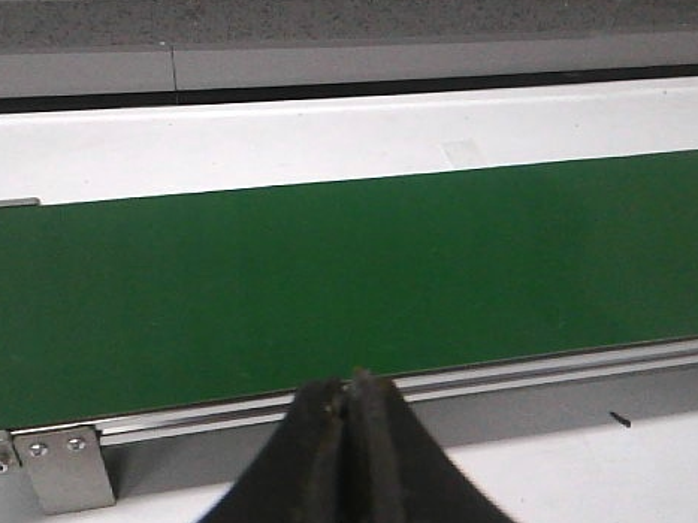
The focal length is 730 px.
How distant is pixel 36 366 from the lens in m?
0.338

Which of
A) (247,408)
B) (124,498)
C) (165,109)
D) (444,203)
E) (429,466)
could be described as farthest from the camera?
(165,109)

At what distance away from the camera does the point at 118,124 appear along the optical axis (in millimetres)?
592

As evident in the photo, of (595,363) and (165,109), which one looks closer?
(595,363)

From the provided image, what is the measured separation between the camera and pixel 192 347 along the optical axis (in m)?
0.352

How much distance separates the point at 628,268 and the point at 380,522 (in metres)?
0.363

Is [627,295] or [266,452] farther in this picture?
[627,295]

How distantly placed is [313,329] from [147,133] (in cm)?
29.7

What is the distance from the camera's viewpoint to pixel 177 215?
0.418 m

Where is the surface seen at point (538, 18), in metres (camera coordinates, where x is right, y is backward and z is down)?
(0.158, -0.614, -0.202)

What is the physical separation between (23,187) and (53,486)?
26.5 cm

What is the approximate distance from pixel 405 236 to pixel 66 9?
1.042ft

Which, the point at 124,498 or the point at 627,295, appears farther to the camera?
the point at 627,295

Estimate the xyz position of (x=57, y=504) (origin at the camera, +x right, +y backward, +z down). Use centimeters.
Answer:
(-14.0, -35.3, 11.6)

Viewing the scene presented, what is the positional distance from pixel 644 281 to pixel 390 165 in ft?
0.765

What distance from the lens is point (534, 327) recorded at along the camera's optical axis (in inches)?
14.70

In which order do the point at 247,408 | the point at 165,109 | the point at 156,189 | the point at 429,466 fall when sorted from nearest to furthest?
1. the point at 429,466
2. the point at 247,408
3. the point at 156,189
4. the point at 165,109

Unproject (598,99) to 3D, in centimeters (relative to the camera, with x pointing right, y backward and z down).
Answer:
(22.5, -66.6, -14.6)

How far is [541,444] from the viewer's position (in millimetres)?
405

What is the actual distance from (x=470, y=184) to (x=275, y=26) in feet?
0.745

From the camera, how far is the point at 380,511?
3.23 inches

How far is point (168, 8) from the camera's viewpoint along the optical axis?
55.3cm

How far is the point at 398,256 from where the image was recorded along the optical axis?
0.405m
